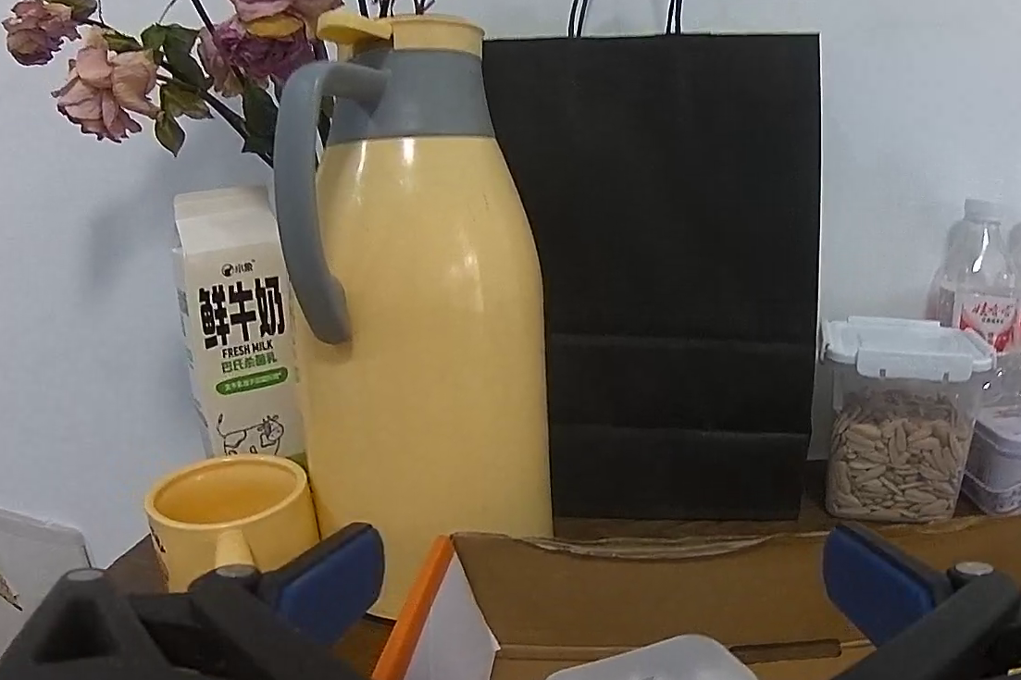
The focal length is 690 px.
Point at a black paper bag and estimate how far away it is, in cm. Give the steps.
Position in the image: (664, 164)
Opposite edges: (651, 37), (651, 516)
Span in pixels = 516 - 37 = 479 px
True span: about 32.6 cm
Distance from the camera = focal length * true span / span in pixels = 690 * 32.6 / 479 = 47.0 cm
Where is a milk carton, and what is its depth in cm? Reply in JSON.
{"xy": [227, 259], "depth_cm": 39.4}
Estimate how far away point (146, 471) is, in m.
0.643
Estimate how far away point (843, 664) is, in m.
0.303
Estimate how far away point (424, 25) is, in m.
0.306
